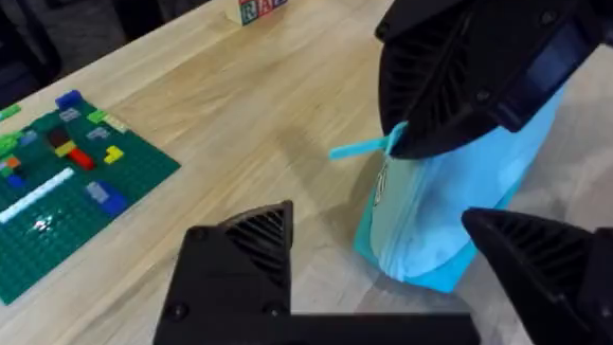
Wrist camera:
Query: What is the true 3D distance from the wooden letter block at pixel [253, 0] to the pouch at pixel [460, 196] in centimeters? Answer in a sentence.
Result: I get 37.9 cm.
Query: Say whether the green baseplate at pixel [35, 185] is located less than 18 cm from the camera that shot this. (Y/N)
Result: N
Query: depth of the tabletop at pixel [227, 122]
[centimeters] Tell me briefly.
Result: Roughly 38.2 cm from the viewpoint.
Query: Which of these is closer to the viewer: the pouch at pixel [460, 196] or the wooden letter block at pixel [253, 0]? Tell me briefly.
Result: The pouch, I think.
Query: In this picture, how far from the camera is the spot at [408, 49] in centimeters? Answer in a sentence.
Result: The spot at [408, 49] sits about 20.4 cm away.
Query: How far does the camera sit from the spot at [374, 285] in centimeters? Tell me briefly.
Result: 27.2 cm, roughly.
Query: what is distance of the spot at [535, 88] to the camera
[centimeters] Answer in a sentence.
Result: That's 15.3 cm.
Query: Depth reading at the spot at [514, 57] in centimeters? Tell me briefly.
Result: Depth: 15.0 cm.
